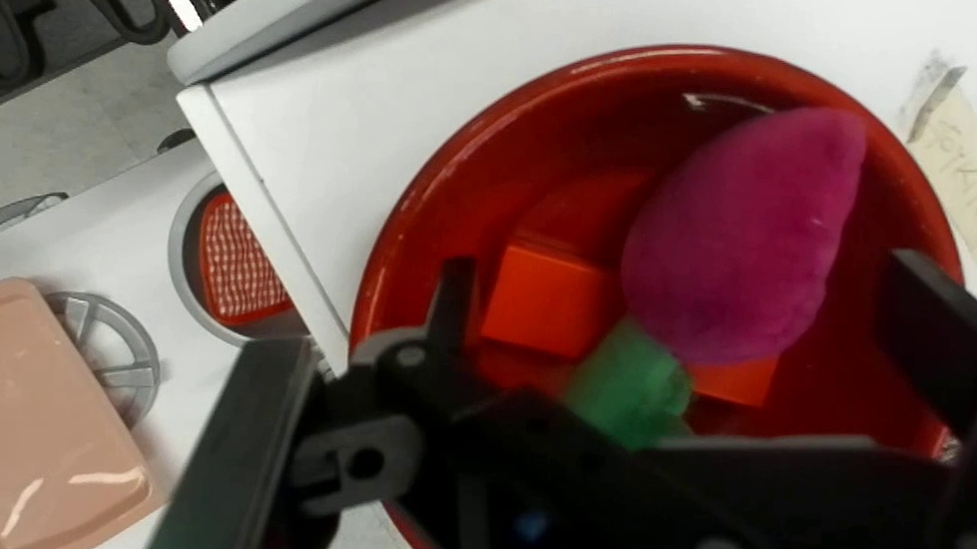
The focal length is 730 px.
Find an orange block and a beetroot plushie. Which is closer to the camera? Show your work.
Orange block: pixel (551, 299), depth ≈ 21.5 cm
Beetroot plushie: pixel (745, 234), depth ≈ 17.1 cm
Depths: 17.1 < 21.5
Answer: beetroot plushie
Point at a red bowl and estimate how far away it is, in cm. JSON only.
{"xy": [470, 144], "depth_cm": 17.1}
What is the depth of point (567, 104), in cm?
17.9
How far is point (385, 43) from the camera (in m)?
0.218
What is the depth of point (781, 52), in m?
0.229
